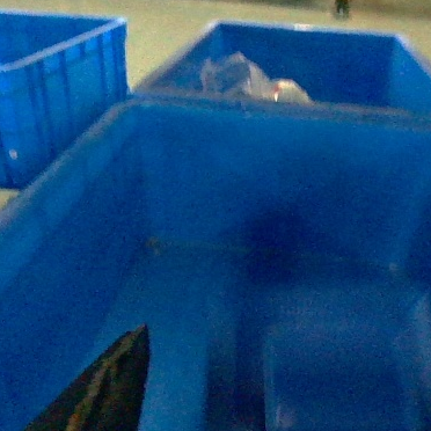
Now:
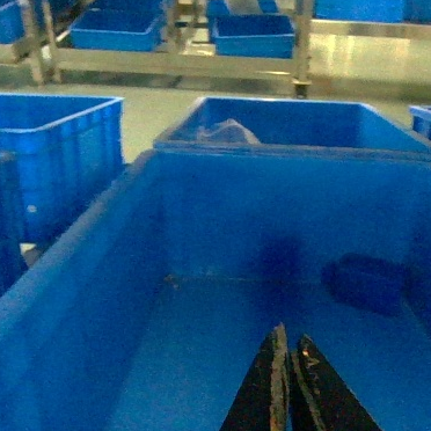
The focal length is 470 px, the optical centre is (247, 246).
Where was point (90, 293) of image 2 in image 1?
[10, 305]
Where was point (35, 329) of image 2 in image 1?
out of view
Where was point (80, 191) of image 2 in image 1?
[72, 131]
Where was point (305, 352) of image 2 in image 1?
on the gripper
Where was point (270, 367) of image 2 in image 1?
on the gripper
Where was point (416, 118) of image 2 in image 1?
out of view
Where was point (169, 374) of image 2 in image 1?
hidden
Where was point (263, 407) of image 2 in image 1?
on the gripper
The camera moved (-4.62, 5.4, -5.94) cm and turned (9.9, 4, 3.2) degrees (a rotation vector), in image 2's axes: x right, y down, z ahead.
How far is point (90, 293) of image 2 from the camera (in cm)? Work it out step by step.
Same point in image 1: (10, 305)
Lens distortion: small
With the camera's turn undone = (10, 305) rotated by (-9.9, -4, -3.2) degrees = (-37, 410)
Shift in x = -37 − 90 = -127 px
Pixels from centre = -37 − 247 = -284 px
Depth = (focal length × move right − pixels from centre × move ahead) ÷ shift = (470 × (-4.62) − (-284) × (-5.94)) ÷ (-127) = (-2171.4 − 1686.96) ÷ (-127) = -3858.36 ÷ (-127) = 30.4 cm
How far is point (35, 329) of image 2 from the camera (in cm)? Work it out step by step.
Same point in image 1: out of view, so can't triangulate
Estimated depth ≈ 22.0 cm
